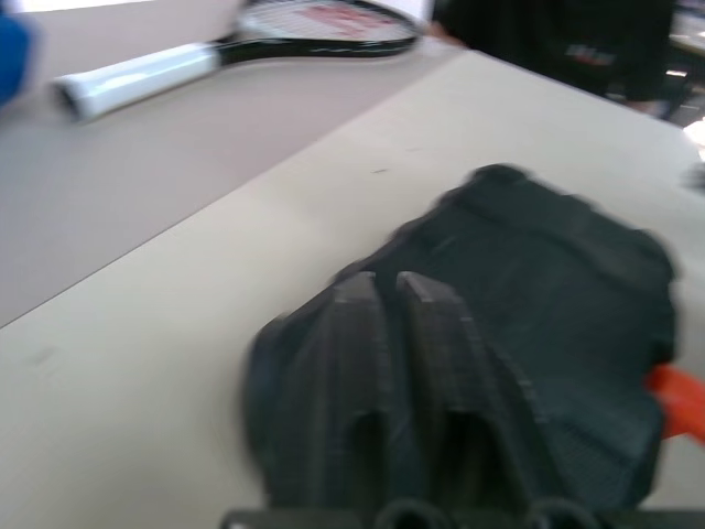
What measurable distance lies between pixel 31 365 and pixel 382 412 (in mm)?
157

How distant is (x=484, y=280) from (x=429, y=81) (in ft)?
1.209

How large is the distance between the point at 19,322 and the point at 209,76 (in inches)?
10.29

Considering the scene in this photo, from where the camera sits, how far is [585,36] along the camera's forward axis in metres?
0.867

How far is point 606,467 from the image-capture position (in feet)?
0.446

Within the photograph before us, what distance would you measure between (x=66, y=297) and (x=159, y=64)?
0.211 meters

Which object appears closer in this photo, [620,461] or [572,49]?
[620,461]

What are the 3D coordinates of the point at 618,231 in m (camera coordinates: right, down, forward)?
(0.153, -0.021, 0.246)

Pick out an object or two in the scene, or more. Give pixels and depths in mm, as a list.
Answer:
- case (561, 277): 206 mm

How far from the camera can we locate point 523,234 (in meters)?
0.237

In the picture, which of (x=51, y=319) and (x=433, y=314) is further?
(x=51, y=319)

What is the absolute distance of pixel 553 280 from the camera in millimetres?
203

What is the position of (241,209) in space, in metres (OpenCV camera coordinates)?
(-0.063, -0.033, 0.246)

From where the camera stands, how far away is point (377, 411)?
0.061 metres

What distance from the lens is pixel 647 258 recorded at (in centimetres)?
23.1

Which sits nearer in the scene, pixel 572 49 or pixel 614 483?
pixel 614 483

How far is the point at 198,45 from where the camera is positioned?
1.150 ft

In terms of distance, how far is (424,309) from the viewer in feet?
0.254
